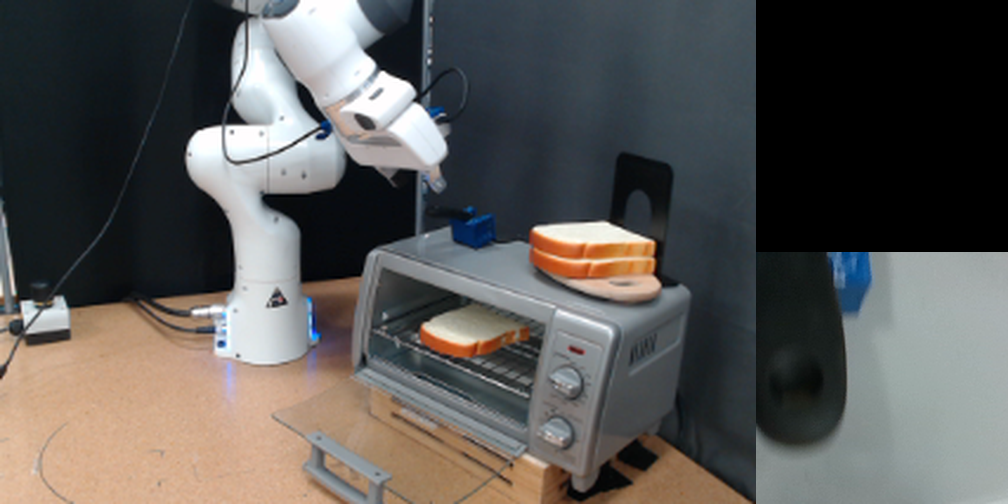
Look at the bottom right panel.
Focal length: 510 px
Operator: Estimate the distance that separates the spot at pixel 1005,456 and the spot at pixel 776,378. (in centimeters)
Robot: about 10.0 centimeters
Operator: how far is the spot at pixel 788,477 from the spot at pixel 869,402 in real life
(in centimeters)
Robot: about 3.9 centimeters
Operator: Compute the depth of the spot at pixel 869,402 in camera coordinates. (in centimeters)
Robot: about 18.8 centimeters
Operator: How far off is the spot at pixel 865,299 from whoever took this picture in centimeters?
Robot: about 20.8 centimeters
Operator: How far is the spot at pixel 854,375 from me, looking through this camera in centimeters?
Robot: about 19.2 centimeters
